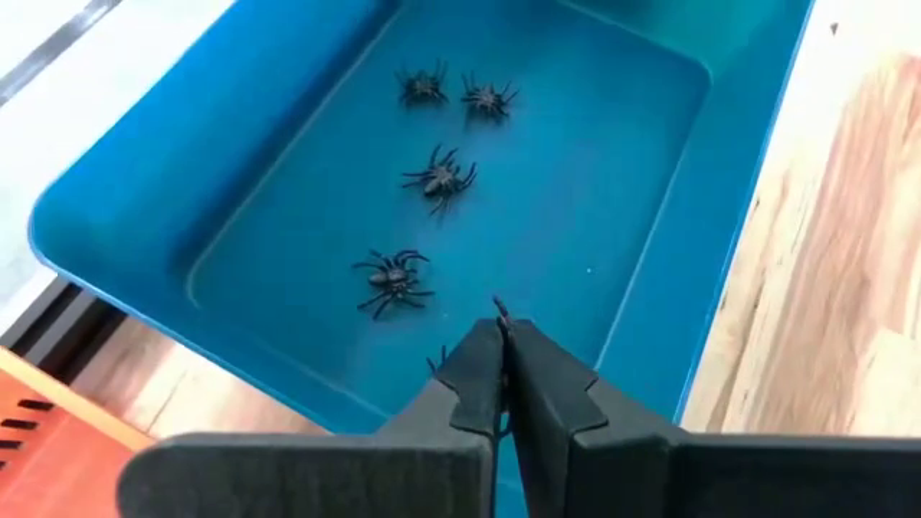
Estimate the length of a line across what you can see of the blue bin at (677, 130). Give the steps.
True span ~ 20.4 cm
Edge pixels: (30, 216), (743, 216)
Span in the image = 743 - 30 = 713 px
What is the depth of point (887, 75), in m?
0.238
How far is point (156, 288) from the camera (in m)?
0.165
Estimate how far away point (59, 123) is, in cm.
21.2
